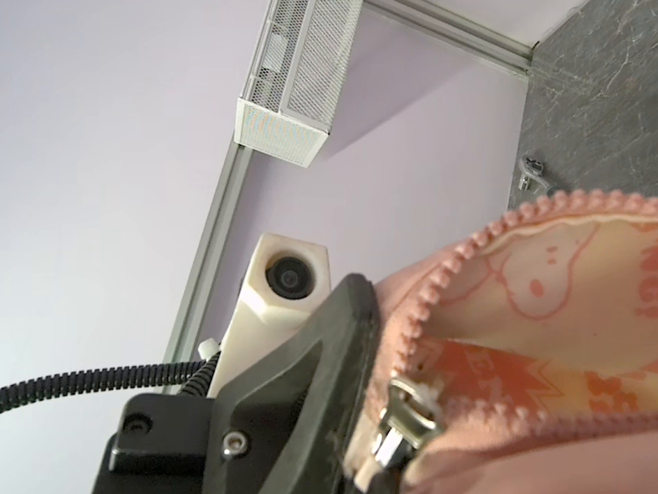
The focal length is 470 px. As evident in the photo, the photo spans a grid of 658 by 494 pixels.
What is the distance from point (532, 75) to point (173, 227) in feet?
1.801

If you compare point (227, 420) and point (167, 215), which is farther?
point (167, 215)

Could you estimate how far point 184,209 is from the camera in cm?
62.4

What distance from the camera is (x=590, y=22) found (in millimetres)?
546

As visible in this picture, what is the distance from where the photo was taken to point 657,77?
15.99 inches

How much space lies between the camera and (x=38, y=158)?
0.609 metres

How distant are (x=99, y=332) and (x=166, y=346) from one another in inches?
2.94

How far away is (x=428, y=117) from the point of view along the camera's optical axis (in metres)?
0.702

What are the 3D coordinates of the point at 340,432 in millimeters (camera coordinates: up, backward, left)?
(-35, -97, -3)

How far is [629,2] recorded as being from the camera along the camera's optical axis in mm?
478

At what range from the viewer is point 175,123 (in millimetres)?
634

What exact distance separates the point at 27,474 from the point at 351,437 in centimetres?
60.7

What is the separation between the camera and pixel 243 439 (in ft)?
0.447

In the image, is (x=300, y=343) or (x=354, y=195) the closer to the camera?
(x=300, y=343)

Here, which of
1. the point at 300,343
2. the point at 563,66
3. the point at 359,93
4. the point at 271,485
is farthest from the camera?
the point at 359,93

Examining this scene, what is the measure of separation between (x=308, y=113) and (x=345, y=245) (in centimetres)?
19.9

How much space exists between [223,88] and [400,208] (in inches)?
11.23

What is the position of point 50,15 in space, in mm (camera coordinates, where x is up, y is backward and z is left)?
(270, -629, 338)

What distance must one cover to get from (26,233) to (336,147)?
38.6 centimetres

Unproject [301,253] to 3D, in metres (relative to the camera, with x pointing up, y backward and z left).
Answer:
(-0.002, -0.202, 0.010)

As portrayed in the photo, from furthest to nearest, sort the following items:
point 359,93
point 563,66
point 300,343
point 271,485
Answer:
point 359,93 > point 563,66 > point 300,343 > point 271,485

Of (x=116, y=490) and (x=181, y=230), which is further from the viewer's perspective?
(x=181, y=230)

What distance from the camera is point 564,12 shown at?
633 millimetres
